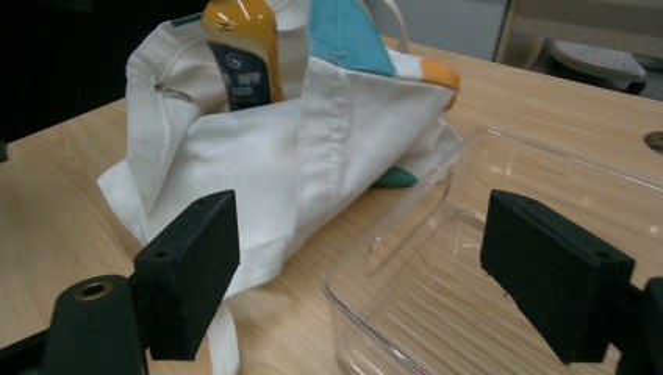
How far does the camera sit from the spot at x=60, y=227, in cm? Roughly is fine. 28 cm.
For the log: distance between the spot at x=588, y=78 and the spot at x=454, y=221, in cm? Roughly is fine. 178 cm.
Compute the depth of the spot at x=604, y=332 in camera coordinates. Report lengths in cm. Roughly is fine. 7 cm.
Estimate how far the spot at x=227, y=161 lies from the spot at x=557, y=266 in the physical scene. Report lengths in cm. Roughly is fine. 25 cm.
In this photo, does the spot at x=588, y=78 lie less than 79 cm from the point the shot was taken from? No.
